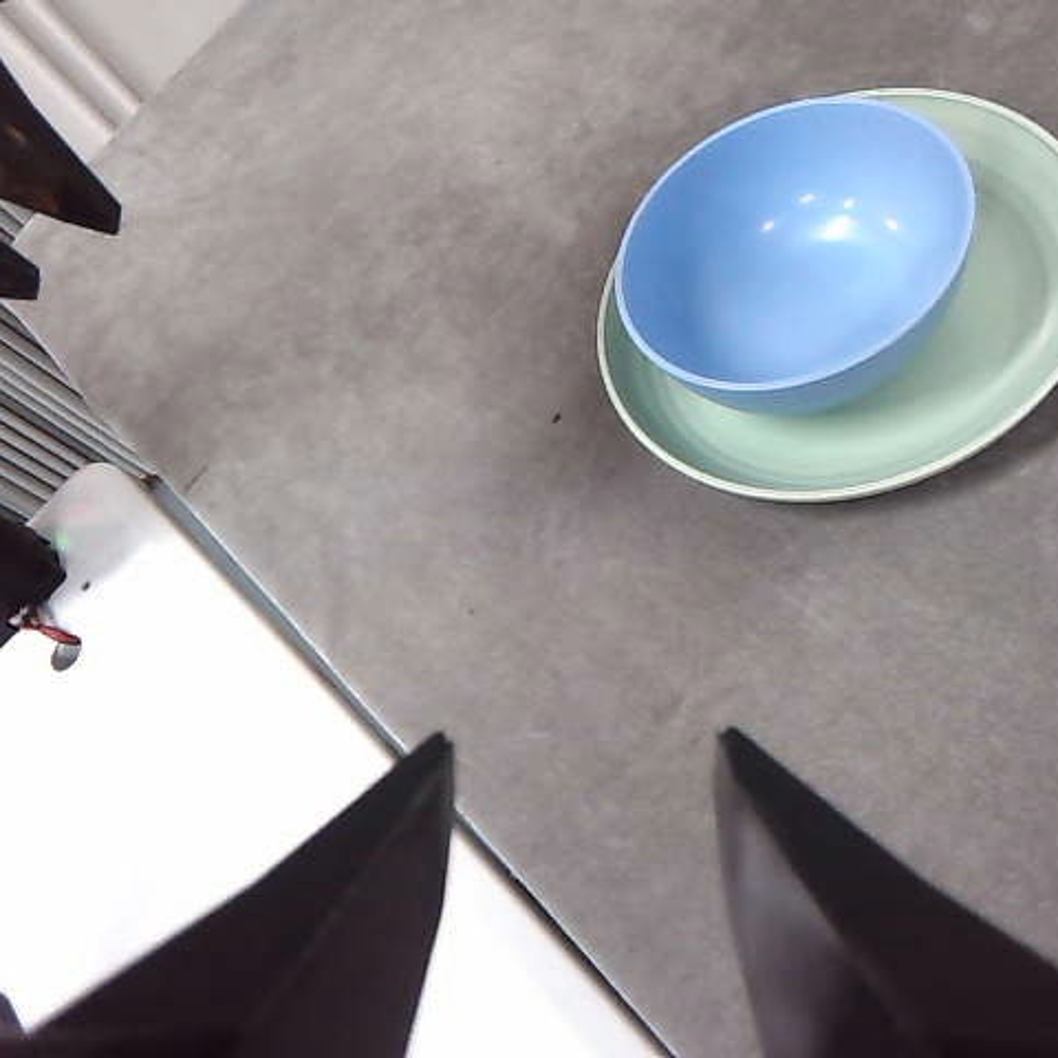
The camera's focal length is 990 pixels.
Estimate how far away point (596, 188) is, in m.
0.512
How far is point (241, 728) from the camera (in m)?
0.446
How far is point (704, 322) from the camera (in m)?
0.423
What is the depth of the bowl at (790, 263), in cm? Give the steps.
Physical size: about 13.4 cm
Edges: (719, 400), (869, 101)
Apparent size = sqrt((869 - 719)^2 + (400 - 101)^2) = 335 px
Depth = focal length * physical size / apparent size = 990 * 13.4 / 335 = 39.6 cm
